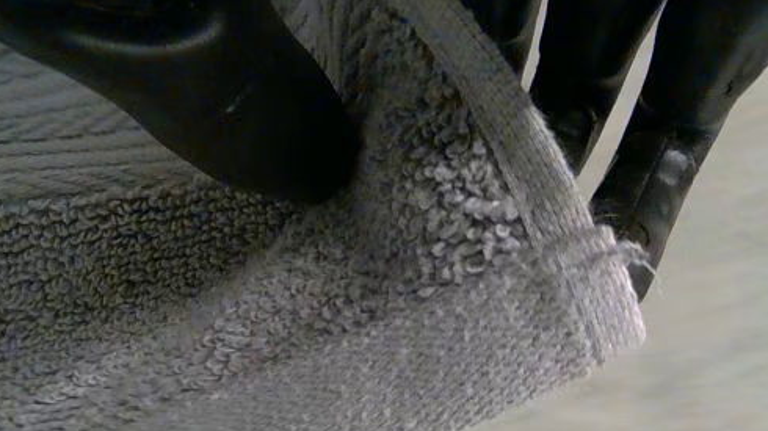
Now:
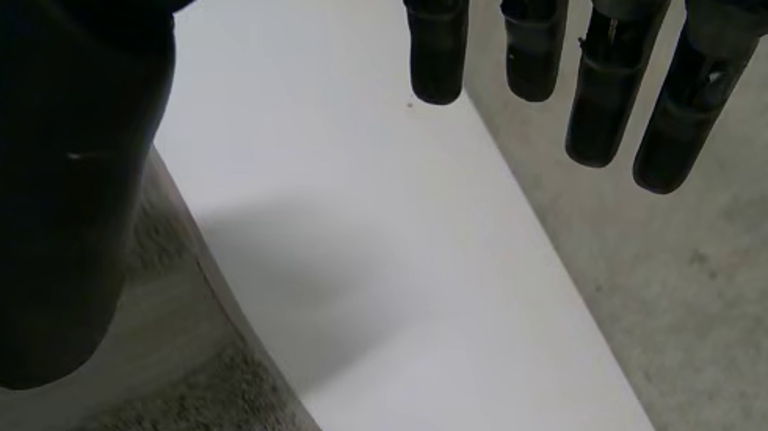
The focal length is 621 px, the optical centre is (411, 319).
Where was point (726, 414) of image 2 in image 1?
out of view
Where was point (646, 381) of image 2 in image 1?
out of view
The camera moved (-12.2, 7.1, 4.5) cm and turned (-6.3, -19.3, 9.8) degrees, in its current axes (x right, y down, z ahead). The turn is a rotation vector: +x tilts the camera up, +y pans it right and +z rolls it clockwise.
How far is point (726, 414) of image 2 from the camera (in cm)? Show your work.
In image 1: out of view, so can't triangulate
Depth by eye: about 55.9 cm
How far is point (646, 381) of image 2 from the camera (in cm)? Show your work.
In image 1: out of view, so can't triangulate
Depth by eye: about 58.5 cm
